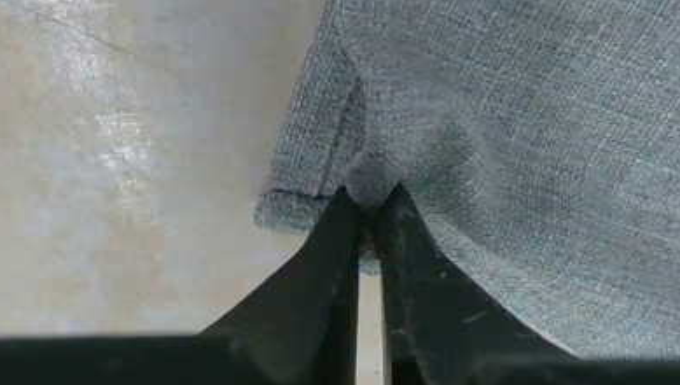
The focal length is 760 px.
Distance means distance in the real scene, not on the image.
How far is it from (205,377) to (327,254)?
7.5cm

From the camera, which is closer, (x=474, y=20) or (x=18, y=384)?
(x=18, y=384)

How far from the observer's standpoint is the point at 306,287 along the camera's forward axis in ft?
0.315

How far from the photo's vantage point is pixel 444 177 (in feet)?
0.481

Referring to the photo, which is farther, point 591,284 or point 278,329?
point 591,284

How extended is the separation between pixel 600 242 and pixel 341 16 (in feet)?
0.239

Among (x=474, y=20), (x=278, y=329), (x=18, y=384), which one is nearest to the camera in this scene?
(x=18, y=384)

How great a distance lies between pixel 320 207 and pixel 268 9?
4.2 centimetres

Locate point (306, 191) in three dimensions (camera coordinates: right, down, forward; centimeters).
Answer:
(-0.6, 0.0, 15.1)

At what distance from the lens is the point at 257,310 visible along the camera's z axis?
8.9 cm

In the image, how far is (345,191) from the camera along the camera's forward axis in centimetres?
14.5

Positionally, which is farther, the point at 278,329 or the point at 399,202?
the point at 399,202

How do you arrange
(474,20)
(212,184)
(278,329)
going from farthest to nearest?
(212,184)
(474,20)
(278,329)

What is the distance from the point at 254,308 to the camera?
90 mm

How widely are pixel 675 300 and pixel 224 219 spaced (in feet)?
0.326

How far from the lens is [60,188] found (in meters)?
0.154

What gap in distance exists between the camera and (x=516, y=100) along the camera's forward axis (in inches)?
5.51

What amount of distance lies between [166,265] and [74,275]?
0.020m

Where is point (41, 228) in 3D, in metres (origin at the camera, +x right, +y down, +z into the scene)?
(-0.062, 0.007, 0.160)

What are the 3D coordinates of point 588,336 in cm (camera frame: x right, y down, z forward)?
(5.6, 3.2, 17.2)

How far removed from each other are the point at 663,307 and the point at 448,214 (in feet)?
0.184

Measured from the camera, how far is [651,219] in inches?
6.04

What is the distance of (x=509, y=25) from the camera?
0.132 metres
